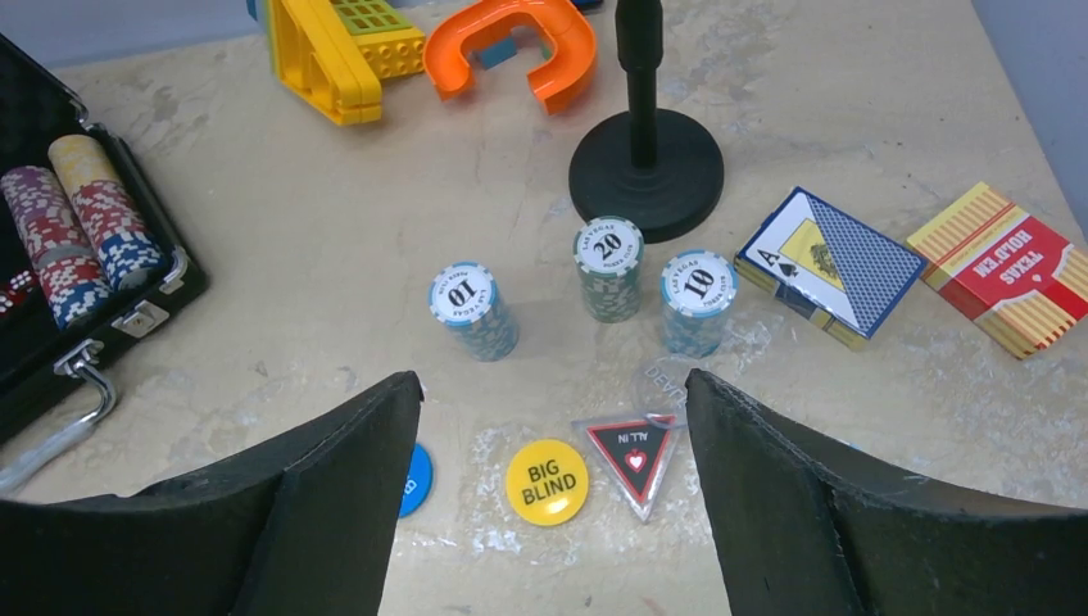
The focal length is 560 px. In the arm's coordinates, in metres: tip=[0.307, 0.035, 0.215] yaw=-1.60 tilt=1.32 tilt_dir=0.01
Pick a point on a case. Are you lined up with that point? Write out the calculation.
Case: at (50, 358)
Spot straight below the gripper: (614, 525)
Gap right in the picture ≈ -0.380 m
Gap up in the picture ≈ 0.114 m
Picture right, in the arm's axes = (cos(yaw), sin(yaw)) = (cos(-1.60), sin(-1.60)) = (-0.029, -1.000)
Picture up, in the arm's axes = (-sin(yaw), cos(yaw)) = (1.000, -0.029)
Move = gap right · picture right + gap up · picture up = -0.380 · (-0.029, -1.000) + 0.114 · (1.000, -0.029) = (0.125, 0.377) m
New position = tip + move = (0.307, 0.035) + (0.125, 0.377) = (0.432, 0.412) m
Length of the move = √(0.125² + 0.377²) = 0.397 m
Lined up (within 0.02 m)? 0.397 ≥ 0.02, so no
